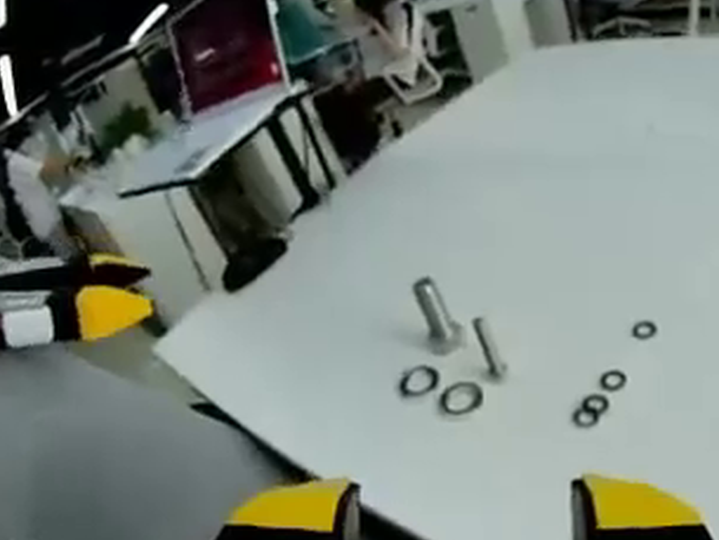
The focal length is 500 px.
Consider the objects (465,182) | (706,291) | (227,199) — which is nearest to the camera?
(706,291)

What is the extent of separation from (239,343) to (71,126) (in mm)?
4689

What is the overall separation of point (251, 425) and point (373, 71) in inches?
99.92

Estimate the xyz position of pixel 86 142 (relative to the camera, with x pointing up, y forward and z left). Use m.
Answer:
(1.120, 3.980, 2.541)

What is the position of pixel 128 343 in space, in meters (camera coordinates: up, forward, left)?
(-0.400, 2.555, 1.297)

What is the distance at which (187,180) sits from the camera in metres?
0.70

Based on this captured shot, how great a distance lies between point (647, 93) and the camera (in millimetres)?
714

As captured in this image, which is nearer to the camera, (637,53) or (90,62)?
(637,53)

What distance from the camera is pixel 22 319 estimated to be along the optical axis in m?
0.26

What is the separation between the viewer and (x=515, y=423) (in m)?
0.33

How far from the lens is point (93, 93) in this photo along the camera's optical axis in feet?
15.20

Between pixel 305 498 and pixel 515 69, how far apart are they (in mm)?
1220

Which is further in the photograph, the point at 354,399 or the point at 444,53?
the point at 444,53

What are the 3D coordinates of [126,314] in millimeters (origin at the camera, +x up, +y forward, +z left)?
(-28, 297, 151)

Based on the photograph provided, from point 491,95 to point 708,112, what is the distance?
50.0 cm

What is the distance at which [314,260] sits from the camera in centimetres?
67.6

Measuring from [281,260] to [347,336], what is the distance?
0.821 feet

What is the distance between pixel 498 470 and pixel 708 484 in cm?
13.9

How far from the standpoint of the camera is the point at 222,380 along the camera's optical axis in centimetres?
53.4

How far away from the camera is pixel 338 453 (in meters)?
0.38

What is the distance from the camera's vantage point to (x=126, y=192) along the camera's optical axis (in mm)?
884

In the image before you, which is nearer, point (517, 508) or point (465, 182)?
point (517, 508)

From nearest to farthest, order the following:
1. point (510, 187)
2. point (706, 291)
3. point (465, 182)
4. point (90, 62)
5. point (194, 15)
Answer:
point (706, 291)
point (510, 187)
point (465, 182)
point (194, 15)
point (90, 62)
